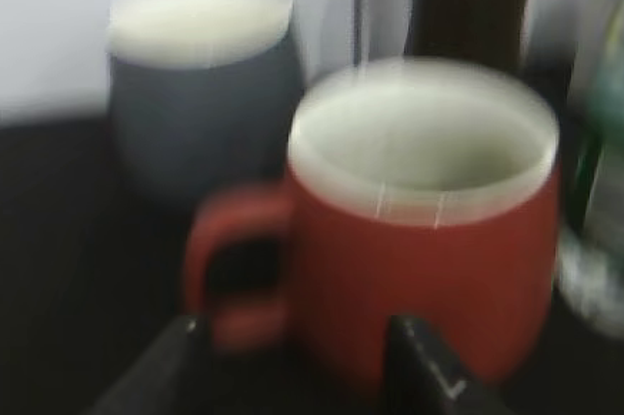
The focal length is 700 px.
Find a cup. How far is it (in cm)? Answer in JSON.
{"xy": [427, 230], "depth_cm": 17.9}
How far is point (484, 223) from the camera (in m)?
0.18
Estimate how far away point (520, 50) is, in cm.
32.4
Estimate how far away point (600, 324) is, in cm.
24.6
